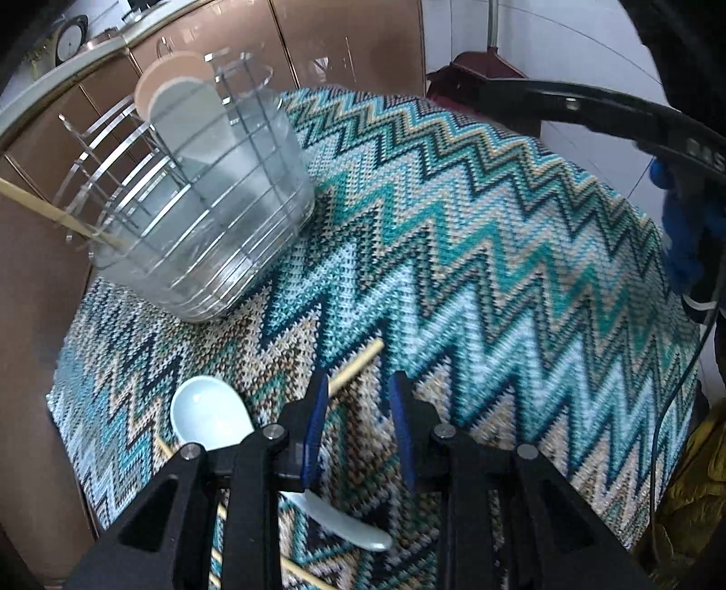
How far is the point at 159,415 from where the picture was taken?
0.526 feet

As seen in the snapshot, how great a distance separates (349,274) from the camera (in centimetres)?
18.3

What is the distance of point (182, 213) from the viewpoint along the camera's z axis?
10.7cm

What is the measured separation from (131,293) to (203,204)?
7.27 inches

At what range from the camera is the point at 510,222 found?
182 mm

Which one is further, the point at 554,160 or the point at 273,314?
the point at 554,160

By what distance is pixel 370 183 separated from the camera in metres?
0.213

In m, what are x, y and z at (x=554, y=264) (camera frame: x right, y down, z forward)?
(0.141, -0.030, 0.163)

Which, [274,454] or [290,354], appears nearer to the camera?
[274,454]

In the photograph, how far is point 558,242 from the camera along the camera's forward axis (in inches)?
6.67

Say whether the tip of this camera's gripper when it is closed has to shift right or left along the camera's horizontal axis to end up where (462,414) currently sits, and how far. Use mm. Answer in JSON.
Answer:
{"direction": "right", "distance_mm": 57}

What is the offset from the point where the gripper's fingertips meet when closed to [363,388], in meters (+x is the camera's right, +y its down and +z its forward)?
(0.003, 0.012, 0.022)

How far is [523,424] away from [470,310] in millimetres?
77

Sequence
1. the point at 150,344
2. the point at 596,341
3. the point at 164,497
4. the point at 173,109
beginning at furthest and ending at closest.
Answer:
the point at 150,344 → the point at 596,341 → the point at 173,109 → the point at 164,497

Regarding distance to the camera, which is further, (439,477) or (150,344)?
(150,344)

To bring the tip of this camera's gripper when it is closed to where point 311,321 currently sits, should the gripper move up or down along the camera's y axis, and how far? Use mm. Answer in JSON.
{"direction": "up", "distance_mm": 25}

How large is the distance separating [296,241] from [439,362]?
13.2 cm

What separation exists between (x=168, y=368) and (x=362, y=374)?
150mm

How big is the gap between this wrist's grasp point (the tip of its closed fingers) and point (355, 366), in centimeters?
2.4

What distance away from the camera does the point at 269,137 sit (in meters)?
0.128

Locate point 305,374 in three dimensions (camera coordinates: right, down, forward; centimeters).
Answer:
(-3.2, 4.1, 16.1)

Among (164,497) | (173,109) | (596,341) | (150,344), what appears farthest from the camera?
(150,344)

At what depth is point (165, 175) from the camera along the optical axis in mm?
95

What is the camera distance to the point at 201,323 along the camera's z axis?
18.5cm

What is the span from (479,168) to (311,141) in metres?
0.168

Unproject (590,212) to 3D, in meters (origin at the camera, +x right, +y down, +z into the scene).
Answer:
(0.208, -0.084, 0.175)

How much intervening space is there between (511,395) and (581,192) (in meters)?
0.207
